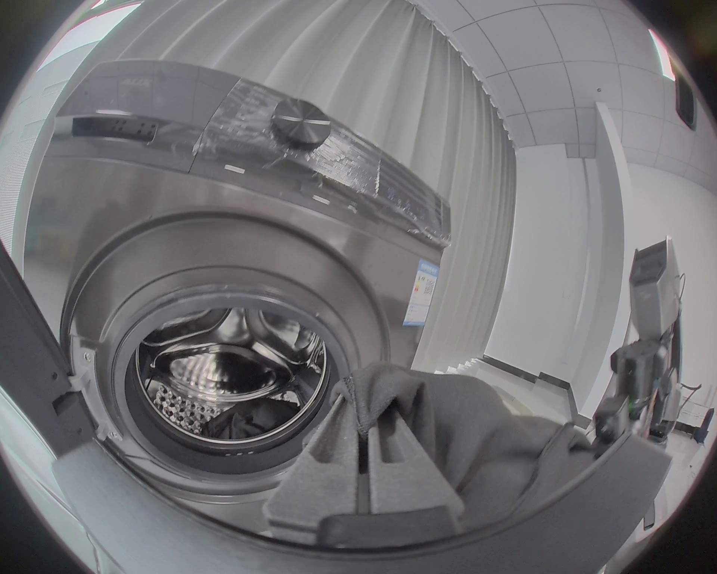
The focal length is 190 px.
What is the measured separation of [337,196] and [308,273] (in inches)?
3.53

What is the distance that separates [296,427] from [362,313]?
0.857 ft

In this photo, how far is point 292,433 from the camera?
0.30m

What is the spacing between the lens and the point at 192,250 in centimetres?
13.9

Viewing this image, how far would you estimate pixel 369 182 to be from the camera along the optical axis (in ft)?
0.70

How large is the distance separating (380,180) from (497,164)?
211.5 cm

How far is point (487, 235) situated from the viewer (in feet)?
4.75

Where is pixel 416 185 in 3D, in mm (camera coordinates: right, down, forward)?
(90, -154, 270)

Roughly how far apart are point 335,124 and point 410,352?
0.36m

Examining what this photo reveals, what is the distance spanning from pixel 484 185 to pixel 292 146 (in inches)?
66.92

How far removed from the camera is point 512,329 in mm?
1870

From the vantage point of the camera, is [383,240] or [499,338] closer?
[383,240]

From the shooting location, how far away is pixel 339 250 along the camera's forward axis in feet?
0.70

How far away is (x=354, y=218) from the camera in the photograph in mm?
214

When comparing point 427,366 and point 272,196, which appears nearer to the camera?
point 272,196

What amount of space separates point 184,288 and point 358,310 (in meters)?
0.20

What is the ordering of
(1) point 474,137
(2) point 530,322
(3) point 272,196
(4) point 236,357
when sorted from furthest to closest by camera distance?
(2) point 530,322, (1) point 474,137, (4) point 236,357, (3) point 272,196

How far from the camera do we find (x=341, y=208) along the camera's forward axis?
202mm

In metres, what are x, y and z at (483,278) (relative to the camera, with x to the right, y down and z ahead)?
(1.105, -0.071, 1.529)

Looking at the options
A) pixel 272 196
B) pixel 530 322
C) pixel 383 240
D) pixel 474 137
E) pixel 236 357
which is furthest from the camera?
pixel 530 322

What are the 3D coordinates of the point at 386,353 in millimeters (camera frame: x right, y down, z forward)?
(45, 108, 302)

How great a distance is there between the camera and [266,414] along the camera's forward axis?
0.34m

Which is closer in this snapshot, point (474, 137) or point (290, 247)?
point (290, 247)
